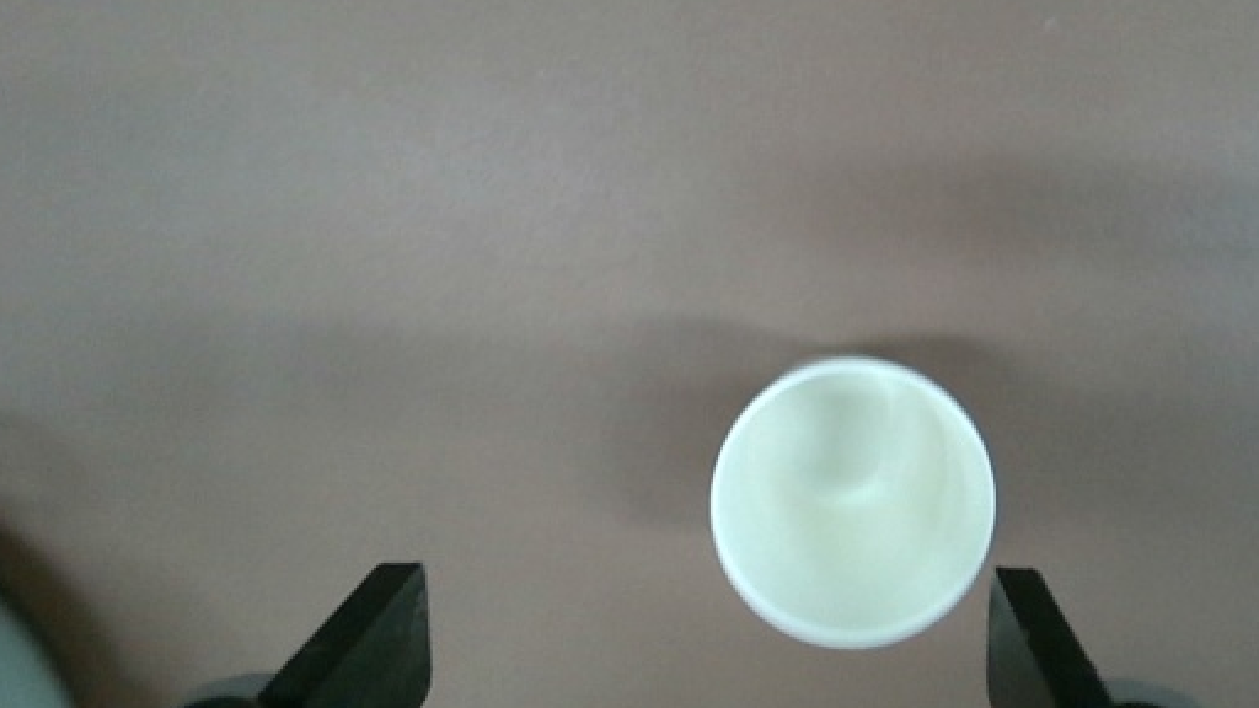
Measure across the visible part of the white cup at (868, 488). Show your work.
Real size ≈ 7.8 cm
Opposite edges: (750, 607), (955, 402)
Size in pixels = √((955 - 750)² + (607 - 402)²) = 290 px
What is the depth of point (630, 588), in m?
0.344
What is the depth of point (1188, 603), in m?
0.338
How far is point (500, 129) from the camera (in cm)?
33.5
